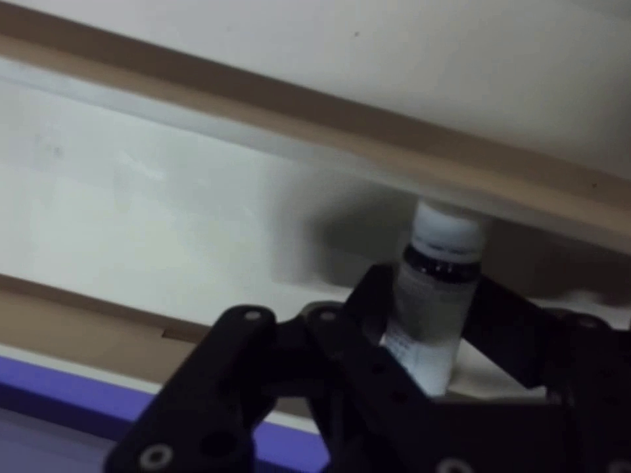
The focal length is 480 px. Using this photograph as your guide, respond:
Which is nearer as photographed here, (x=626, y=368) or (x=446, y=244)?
(x=626, y=368)

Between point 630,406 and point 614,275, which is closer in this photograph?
point 630,406

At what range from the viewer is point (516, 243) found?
153 mm

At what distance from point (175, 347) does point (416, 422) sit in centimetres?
11.9

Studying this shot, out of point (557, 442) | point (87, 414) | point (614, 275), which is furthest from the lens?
point (87, 414)

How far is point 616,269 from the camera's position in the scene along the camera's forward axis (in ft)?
0.504

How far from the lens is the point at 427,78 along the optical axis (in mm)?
133

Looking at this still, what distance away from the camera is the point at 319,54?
0.133 m

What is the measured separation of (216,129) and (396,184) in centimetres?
5.1

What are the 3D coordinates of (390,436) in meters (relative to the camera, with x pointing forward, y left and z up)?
(0.078, -0.012, -0.033)

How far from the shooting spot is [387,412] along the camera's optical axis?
0.083 meters

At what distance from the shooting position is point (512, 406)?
9.3cm

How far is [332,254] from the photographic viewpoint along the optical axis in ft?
0.532

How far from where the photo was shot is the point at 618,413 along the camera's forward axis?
8.1cm

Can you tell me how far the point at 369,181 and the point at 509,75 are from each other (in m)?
0.049

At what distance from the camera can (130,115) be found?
14.7 centimetres

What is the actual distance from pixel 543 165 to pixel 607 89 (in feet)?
0.084

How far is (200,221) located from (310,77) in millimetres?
60

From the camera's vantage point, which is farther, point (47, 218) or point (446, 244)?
point (47, 218)

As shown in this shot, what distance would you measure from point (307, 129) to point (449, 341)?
0.245ft

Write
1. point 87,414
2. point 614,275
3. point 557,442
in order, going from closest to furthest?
point 557,442, point 614,275, point 87,414

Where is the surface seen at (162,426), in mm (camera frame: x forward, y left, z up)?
(87, 27, -34)

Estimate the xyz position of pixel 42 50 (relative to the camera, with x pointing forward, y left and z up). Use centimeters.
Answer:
(13.5, 7.4, 5.1)
